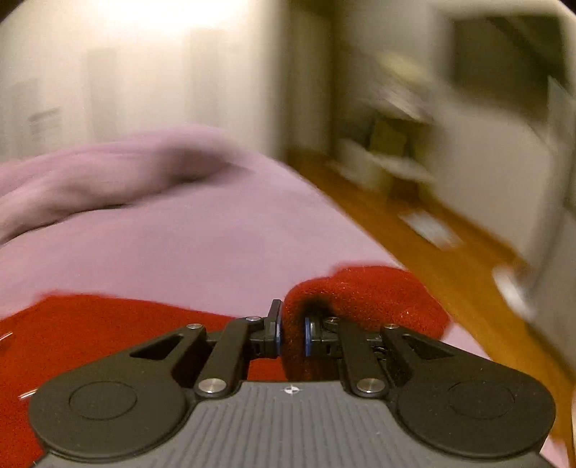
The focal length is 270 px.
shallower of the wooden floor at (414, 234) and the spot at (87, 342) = the spot at (87, 342)
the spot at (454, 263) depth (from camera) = 127 centimetres
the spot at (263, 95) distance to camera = 180 centimetres
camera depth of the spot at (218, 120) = 180 centimetres
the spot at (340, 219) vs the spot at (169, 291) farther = the spot at (340, 219)
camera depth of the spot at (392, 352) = 7 centimetres
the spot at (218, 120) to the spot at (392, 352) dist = 205 centimetres
